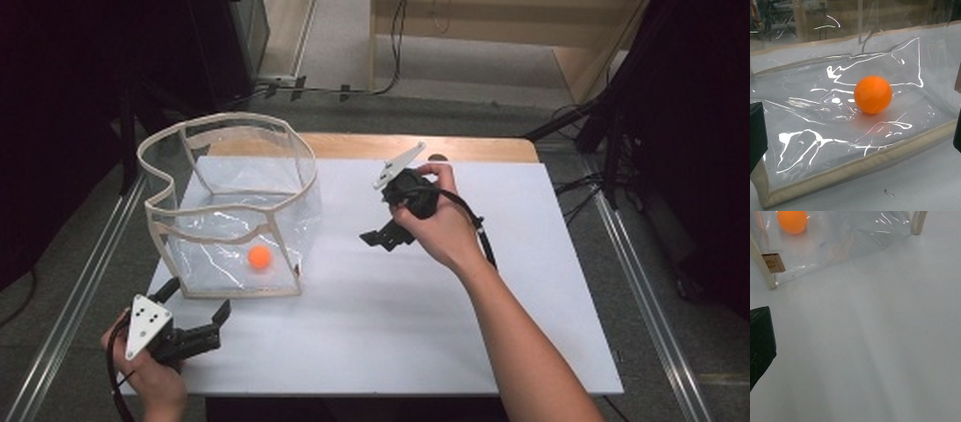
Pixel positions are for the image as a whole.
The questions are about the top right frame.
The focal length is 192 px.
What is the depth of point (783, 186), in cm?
13.8
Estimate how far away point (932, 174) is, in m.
0.149
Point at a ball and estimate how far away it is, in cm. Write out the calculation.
Pixel: (873, 94)
Opposite edges: (873, 75), (873, 115)
Size in pixels = 115 - 75 = 40 px
Physical size ≈ 4.3 cm
Depth = focal length · physical size / size in pixels = 192 · 4.3 / 40 = 20.6 cm
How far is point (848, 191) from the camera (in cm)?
14.0
